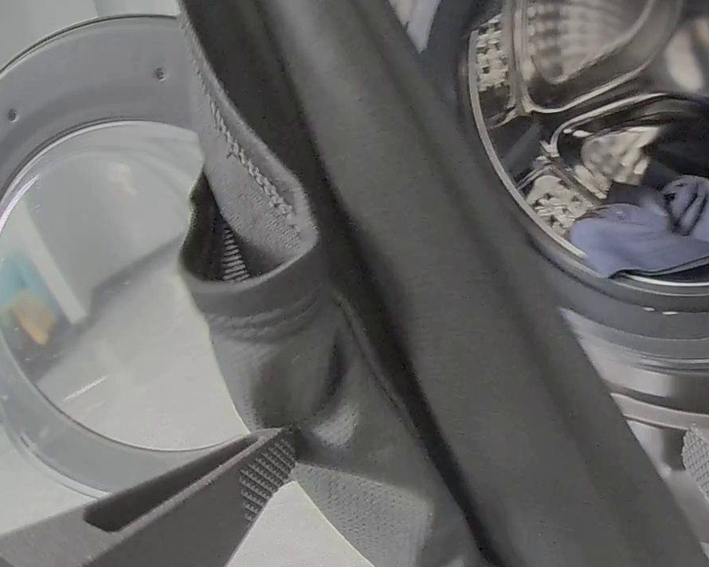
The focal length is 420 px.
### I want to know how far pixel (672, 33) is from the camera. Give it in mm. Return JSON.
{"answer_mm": 298}

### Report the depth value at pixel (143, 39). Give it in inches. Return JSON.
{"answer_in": 11.0}

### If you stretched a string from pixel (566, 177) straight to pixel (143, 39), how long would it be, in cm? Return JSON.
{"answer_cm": 52.7}

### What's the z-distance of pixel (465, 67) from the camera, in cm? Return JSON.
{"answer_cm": 29.5}

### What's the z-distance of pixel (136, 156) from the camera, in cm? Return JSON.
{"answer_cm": 30.9}

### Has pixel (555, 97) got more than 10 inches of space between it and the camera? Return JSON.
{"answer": true}

